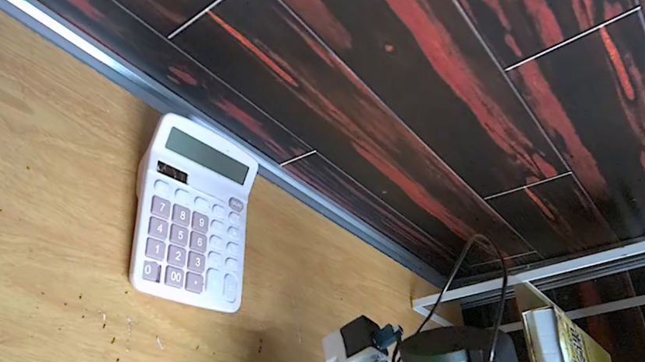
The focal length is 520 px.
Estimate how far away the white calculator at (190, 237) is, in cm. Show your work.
Physical span ≈ 15.2 cm
Endpoints: (183, 302), (203, 126)
Apparent span = √((203 - 183)² + (302 - 126)²) = 177 px
Distance from the camera = focal length × physical span / apparent span = 520 × 15.2 / 177 = 44.7 cm
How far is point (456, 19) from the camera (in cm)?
45.1
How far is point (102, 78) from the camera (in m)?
0.468
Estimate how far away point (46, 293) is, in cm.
36.6
